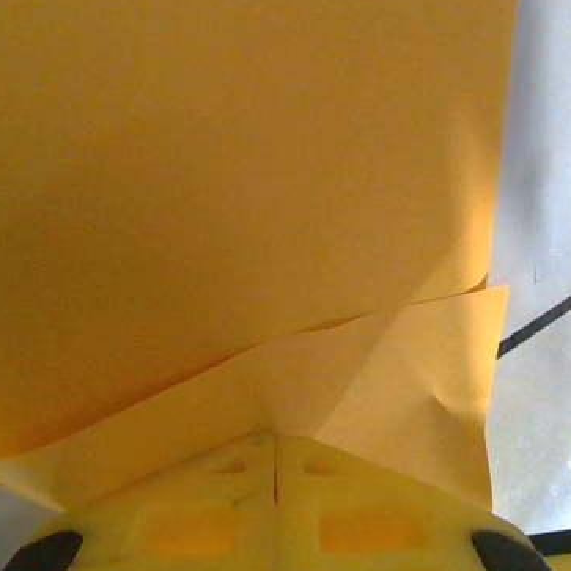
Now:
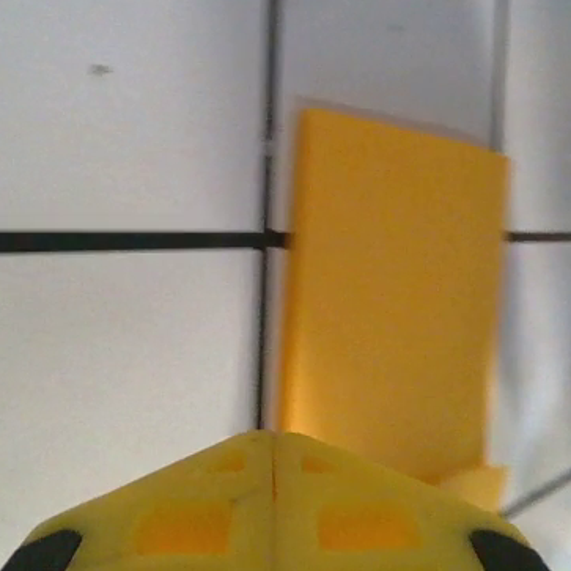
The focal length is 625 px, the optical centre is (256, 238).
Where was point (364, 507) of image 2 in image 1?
on the gripper
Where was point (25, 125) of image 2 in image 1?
out of view
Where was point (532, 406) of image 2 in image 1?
[570, 161]
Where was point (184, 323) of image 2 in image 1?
out of view
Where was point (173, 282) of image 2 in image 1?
out of view
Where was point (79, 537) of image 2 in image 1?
on the gripper
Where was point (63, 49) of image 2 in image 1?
out of view
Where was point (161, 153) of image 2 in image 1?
out of view
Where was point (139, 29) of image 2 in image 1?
out of view
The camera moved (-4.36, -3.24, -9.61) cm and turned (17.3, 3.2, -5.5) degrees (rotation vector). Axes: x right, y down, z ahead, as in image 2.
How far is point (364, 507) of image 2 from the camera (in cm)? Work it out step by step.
Match in image 1: it moves with the camera, so can't triangulate
Depth by eye ~ 7.1 cm
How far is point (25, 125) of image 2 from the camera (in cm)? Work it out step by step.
Match in image 1: out of view, so can't triangulate
Depth by eye ~ 10.5 cm
